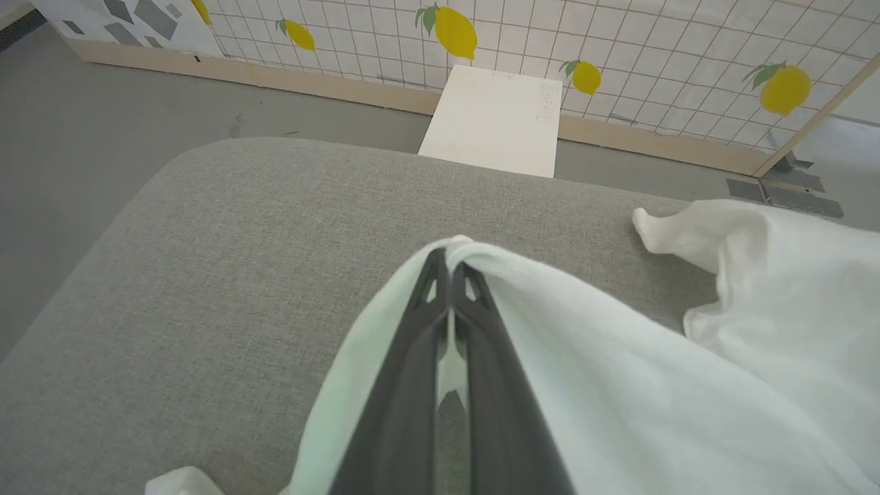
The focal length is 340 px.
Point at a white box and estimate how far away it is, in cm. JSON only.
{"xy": [496, 121], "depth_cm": 58.7}
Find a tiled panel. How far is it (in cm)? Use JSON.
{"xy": [652, 61], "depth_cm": 57.2}
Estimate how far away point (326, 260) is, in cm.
20.3
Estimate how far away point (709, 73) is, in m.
0.561
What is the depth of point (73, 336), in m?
0.185
